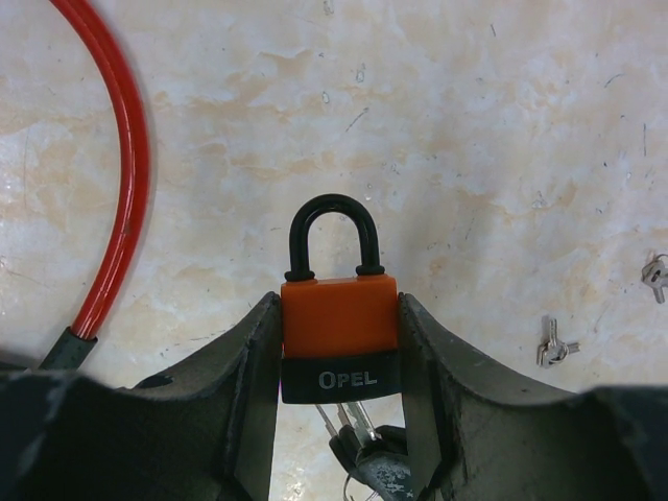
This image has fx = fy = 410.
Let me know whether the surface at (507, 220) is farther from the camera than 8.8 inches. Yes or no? yes
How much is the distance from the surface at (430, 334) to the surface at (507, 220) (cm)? 20.9 centimetres
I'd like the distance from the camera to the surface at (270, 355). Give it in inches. 4.5 inches
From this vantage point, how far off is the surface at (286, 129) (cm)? 23.0 centimetres
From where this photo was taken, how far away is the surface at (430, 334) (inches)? 4.0 inches
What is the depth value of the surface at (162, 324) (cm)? 23.4 centimetres
